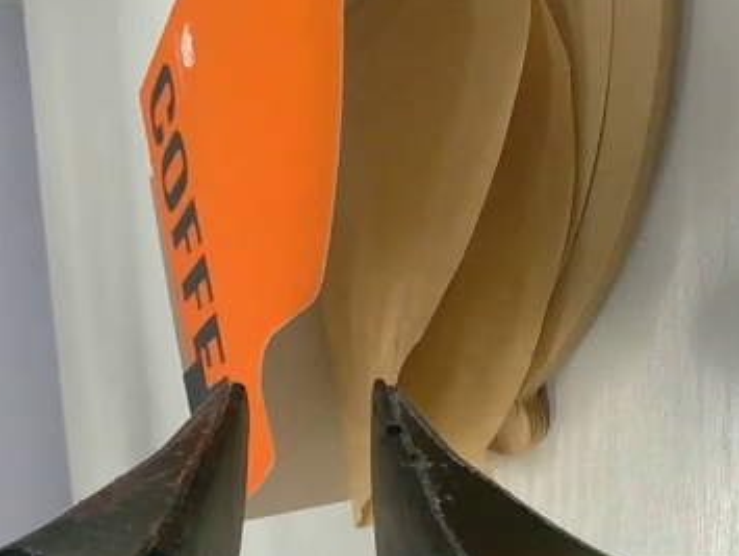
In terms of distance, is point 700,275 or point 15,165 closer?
point 700,275

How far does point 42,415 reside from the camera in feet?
2.461

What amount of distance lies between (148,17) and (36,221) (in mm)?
405

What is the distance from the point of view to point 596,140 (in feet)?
0.474

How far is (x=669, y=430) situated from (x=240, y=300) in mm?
91

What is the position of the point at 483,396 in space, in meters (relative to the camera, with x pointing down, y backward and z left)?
(0.024, -0.168, -0.023)

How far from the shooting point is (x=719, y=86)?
0.138m

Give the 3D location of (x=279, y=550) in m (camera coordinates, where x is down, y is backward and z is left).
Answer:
(0.109, -0.322, 0.036)

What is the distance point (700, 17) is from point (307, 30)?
0.066 meters

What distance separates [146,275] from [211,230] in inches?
9.97

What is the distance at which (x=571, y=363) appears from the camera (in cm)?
17.4

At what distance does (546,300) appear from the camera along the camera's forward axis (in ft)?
0.517

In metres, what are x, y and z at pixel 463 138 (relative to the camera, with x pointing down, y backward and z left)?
(-0.026, -0.154, -0.017)

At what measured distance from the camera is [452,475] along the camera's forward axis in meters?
0.099

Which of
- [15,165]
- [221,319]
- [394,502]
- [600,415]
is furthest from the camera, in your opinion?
[15,165]

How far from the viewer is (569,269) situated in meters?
0.155

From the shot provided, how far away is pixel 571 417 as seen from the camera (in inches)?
6.92

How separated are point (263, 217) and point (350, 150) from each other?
2.3cm

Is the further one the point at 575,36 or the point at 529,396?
the point at 529,396

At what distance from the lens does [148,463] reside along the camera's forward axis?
0.101 metres

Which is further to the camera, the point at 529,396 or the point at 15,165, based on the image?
the point at 15,165

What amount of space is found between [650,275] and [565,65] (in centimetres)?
4.2

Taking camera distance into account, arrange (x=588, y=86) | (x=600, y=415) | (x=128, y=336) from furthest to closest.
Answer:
(x=128, y=336)
(x=600, y=415)
(x=588, y=86)
